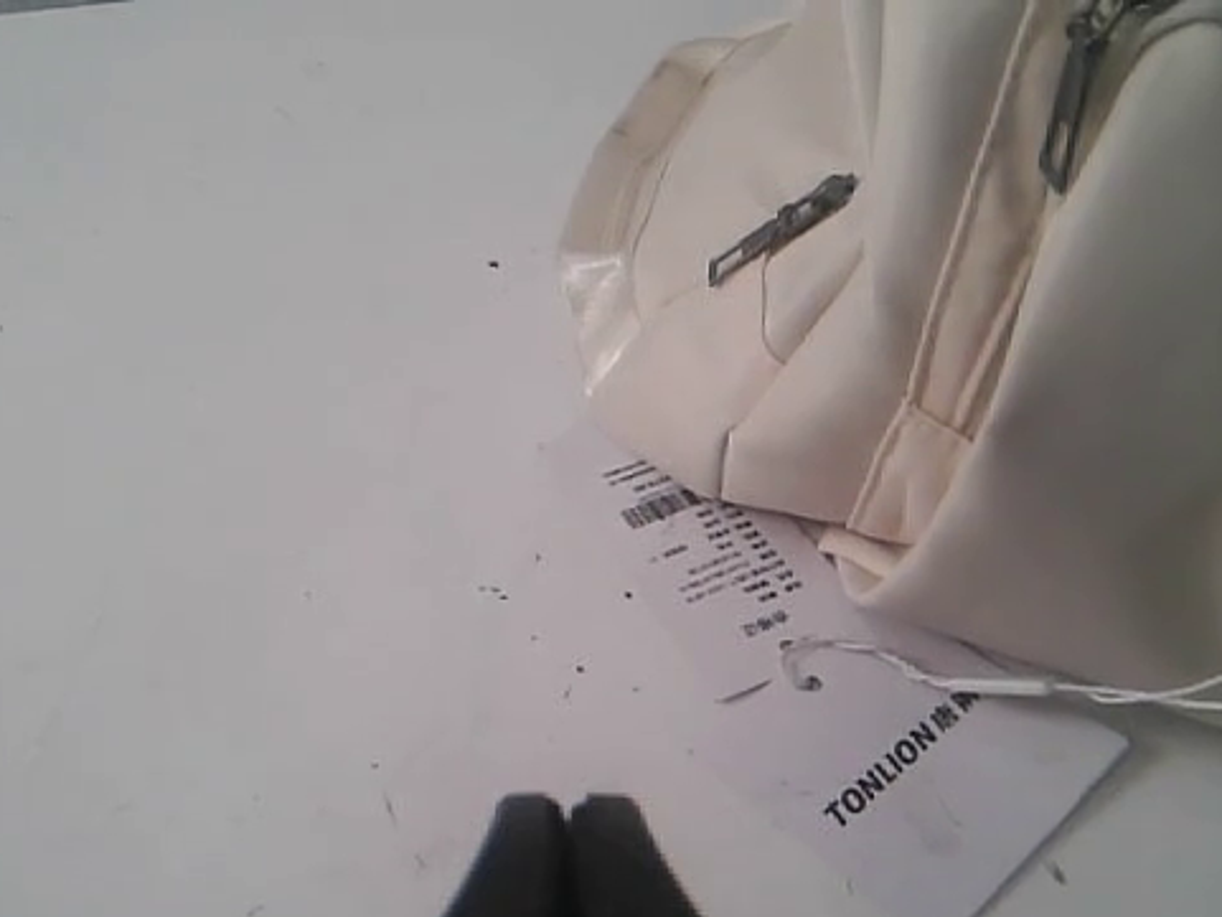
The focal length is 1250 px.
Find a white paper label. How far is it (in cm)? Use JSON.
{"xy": [920, 788], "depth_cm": 25.2}
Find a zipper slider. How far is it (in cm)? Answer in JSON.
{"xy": [796, 217], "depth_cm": 27.8}
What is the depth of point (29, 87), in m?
0.59
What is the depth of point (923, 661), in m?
0.28
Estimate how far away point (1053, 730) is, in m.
0.26
